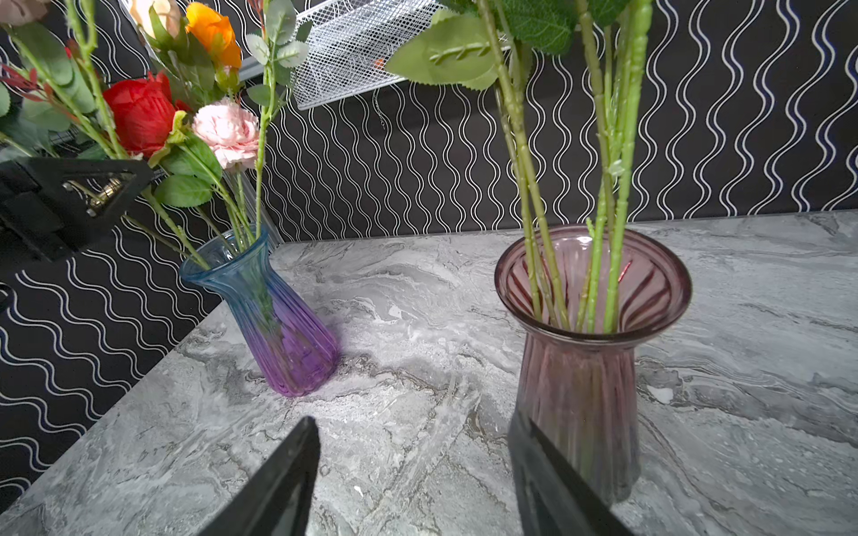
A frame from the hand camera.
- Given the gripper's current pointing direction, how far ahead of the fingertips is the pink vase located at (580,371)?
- 6.7 cm along the approach axis.
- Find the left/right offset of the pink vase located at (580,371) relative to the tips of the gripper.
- It comes to 10.0 cm to the right.
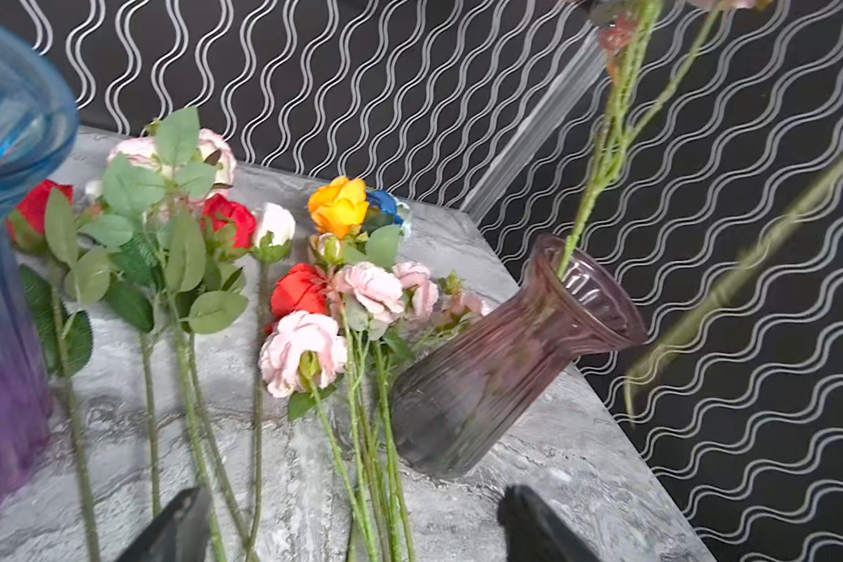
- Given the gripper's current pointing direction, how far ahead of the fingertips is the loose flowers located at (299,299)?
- 29.8 cm along the approach axis.
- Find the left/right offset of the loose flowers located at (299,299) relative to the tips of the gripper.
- It comes to 5.2 cm to the left.
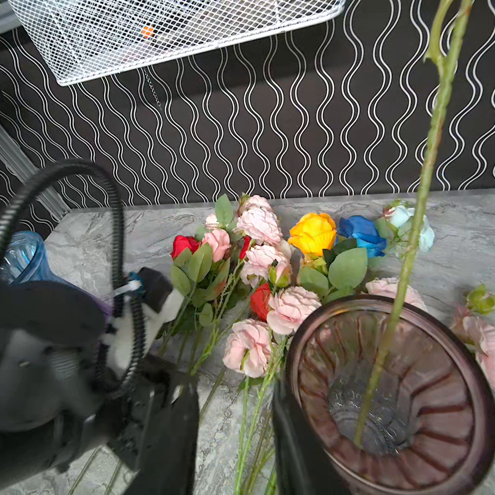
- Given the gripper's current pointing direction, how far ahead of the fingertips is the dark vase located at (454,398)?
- 3.0 cm along the approach axis.
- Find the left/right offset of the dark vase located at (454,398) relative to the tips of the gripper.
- It comes to 11.5 cm to the right.
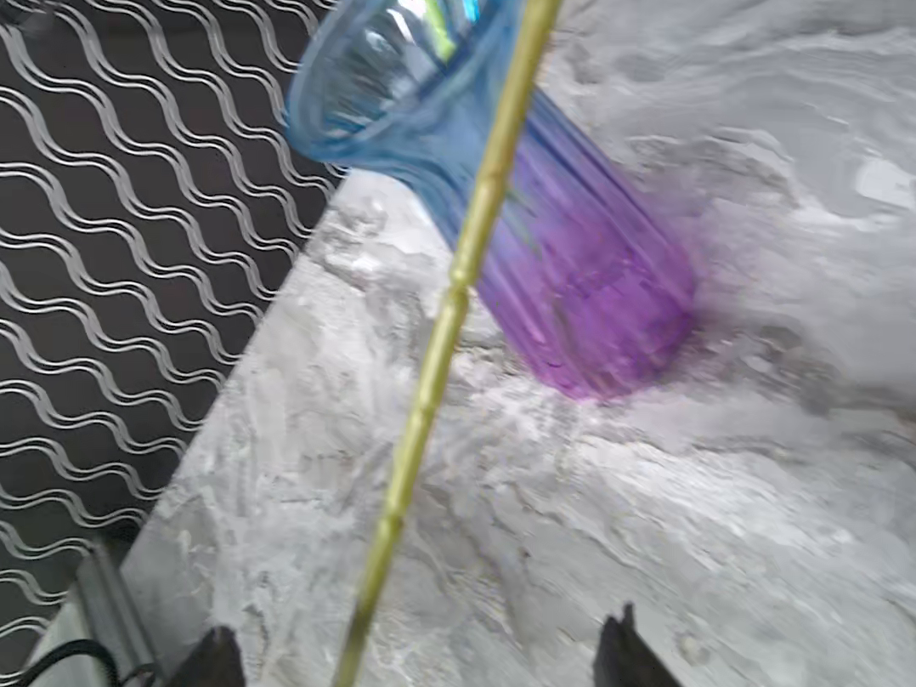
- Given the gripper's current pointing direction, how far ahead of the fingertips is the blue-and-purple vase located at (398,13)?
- 20.1 cm along the approach axis.
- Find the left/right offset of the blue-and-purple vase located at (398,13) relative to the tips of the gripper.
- It comes to 0.4 cm to the left.
